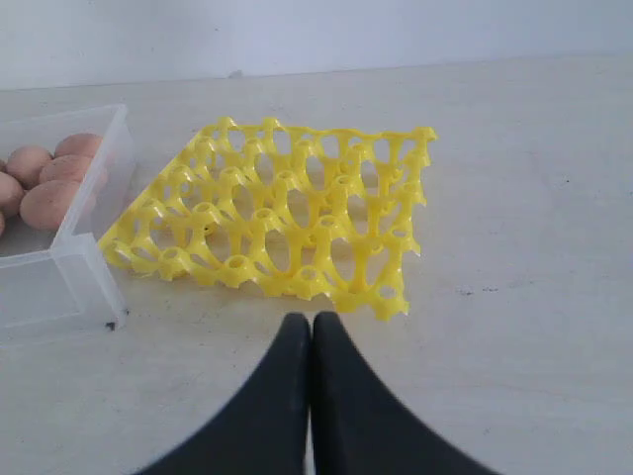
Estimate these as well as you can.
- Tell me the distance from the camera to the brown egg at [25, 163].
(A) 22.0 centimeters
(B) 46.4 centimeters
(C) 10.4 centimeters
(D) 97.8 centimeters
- B
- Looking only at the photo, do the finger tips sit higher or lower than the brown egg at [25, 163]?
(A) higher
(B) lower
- B
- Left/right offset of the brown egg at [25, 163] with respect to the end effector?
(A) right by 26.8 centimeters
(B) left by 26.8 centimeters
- B
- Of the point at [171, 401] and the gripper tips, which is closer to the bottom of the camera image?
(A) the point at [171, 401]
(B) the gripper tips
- A
